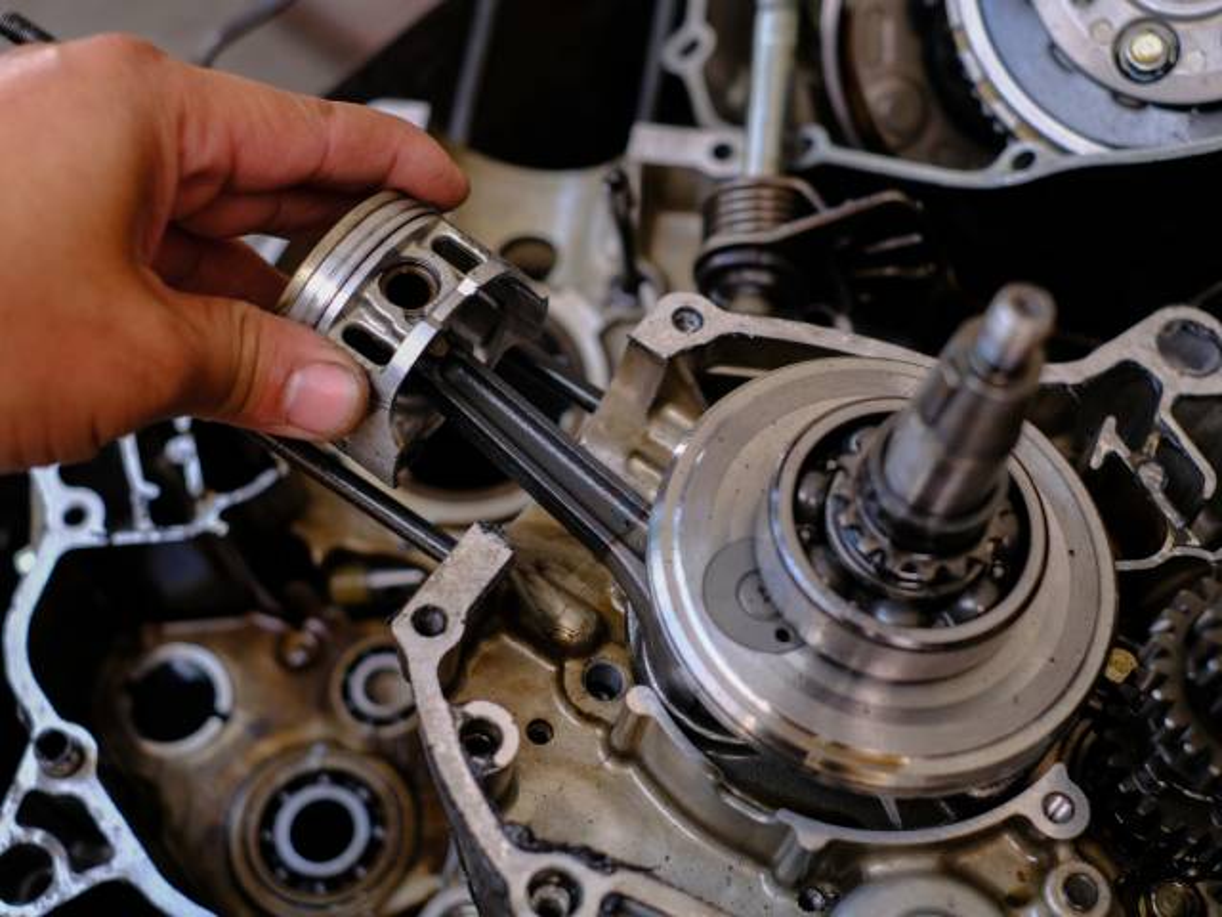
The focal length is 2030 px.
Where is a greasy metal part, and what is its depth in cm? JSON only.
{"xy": [848, 644], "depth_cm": 45.9}
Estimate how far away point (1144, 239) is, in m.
0.61
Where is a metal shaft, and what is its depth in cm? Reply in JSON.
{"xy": [961, 426], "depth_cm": 41.8}
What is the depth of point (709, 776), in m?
0.49
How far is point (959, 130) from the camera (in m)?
0.67
